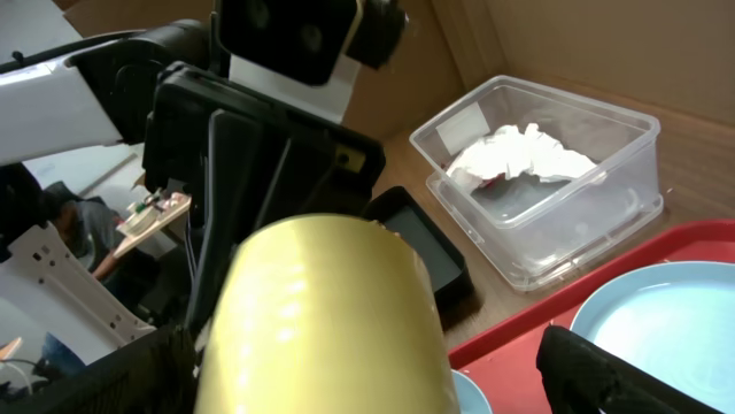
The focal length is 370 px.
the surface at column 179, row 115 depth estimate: 141 mm
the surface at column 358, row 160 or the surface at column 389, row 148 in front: The surface at column 358, row 160
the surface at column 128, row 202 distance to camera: 2597 mm
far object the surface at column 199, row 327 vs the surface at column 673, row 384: The surface at column 673, row 384
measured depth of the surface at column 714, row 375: 275 mm
